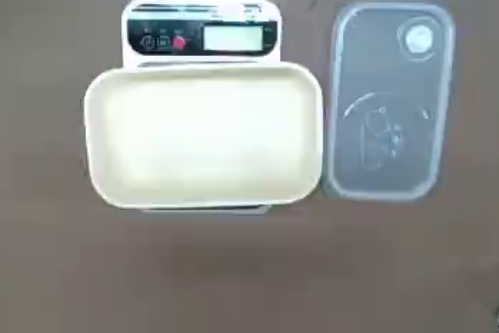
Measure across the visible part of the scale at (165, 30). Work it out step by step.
True span ≈ 14.8 cm
Opposite edges: (122, 32), (280, 32)
Span in pixels = 280 - 122 = 158 px
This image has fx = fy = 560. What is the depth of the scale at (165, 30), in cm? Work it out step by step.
Depth = focal length · true span / span in pixels = 560 · 14.8 / 158 = 52.5 cm
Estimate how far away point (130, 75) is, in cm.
46.5
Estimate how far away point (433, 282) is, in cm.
59.0
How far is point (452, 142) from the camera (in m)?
0.55
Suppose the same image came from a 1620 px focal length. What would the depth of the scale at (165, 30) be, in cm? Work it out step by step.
Depth = focal length · true span / span in pixels = 1620 · 14.8 / 158 = 151.7 cm
